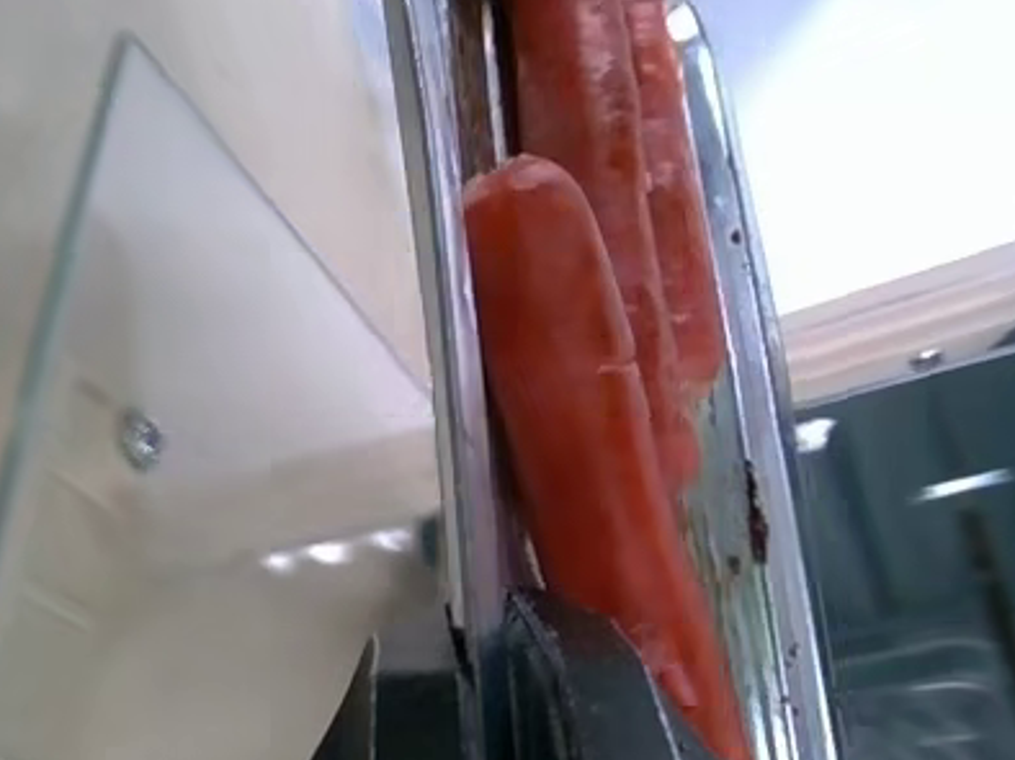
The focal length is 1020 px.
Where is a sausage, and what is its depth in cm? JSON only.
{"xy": [557, 354], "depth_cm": 10.1}
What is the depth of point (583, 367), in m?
0.10
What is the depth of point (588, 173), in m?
0.12
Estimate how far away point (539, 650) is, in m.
0.08
